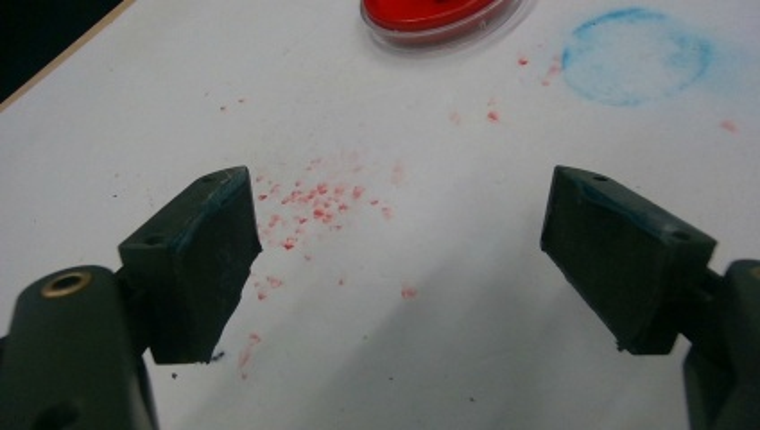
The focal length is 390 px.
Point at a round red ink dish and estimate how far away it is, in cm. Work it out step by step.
Location: (418, 24)
Edge pixels: (368, 25), (513, 25)
Apparent size = 513 − 368 = 145 px
True size ≈ 6.6 cm
Distance from the camera = focal length × true size ÷ apparent size = 390 × 6.6 ÷ 145 = 17.8 cm
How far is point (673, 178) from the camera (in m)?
0.114
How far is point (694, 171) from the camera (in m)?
0.113
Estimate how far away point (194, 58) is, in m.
0.255
